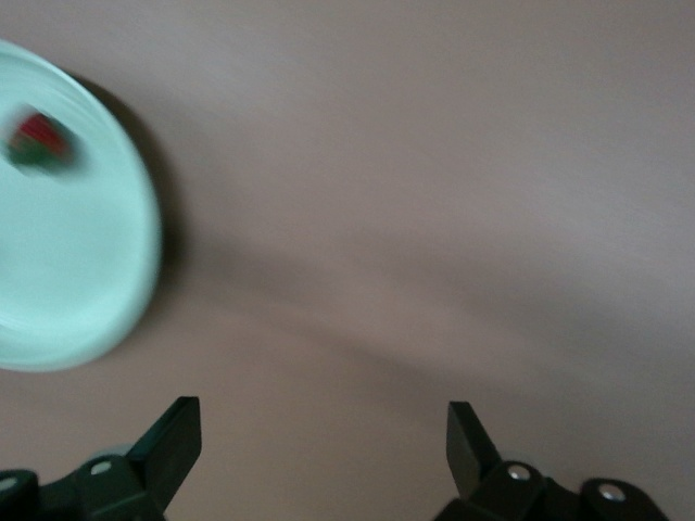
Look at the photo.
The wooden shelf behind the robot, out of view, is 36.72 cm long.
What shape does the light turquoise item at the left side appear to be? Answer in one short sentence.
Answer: It appears to be round, though part of it is cut off by the edge of the photo.
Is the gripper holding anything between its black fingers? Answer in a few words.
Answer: No, nothing.
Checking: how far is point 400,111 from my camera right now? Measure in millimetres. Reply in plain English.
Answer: Roughly 253 millimetres.
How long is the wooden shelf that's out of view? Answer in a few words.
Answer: 36.72 cm
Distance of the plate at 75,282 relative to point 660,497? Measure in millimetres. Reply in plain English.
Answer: 441 millimetres or so.
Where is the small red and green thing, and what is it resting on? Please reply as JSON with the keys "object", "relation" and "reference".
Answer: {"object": "small red and green thing", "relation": "on", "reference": "plate"}
